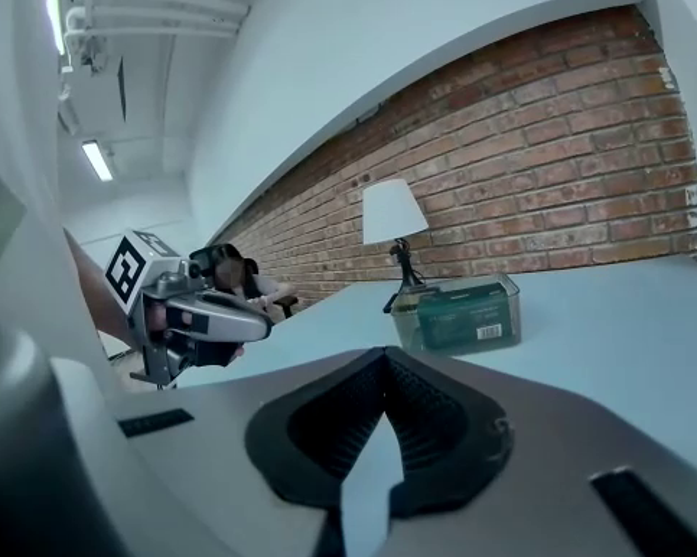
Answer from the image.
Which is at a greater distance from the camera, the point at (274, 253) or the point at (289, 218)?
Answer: The point at (274, 253)
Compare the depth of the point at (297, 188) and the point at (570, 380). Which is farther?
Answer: The point at (297, 188)
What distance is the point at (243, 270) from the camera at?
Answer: Approximately 1230 mm
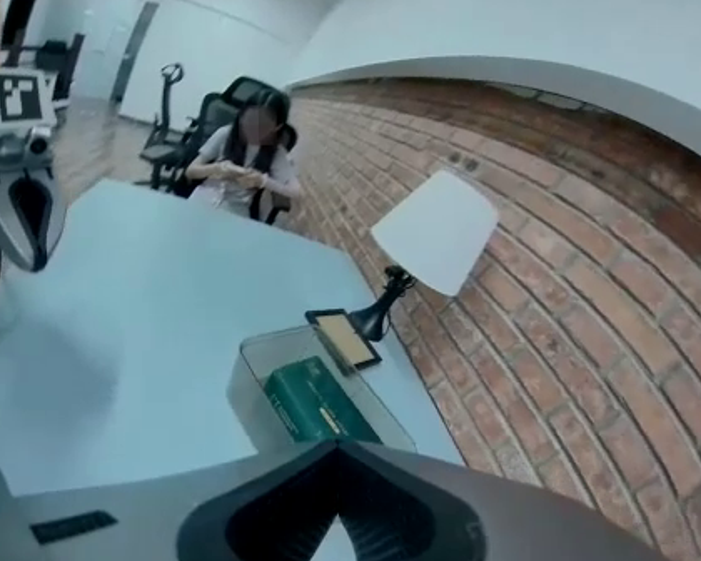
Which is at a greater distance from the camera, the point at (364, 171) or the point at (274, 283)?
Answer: The point at (364, 171)
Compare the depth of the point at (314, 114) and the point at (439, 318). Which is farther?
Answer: The point at (314, 114)
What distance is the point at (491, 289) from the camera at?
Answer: Approximately 475 mm
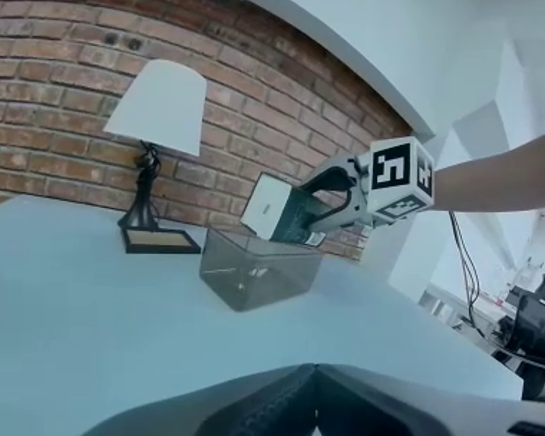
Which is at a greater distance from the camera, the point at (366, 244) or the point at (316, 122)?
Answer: The point at (366, 244)
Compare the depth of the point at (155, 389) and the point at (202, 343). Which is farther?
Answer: The point at (202, 343)
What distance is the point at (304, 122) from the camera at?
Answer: Approximately 711 mm
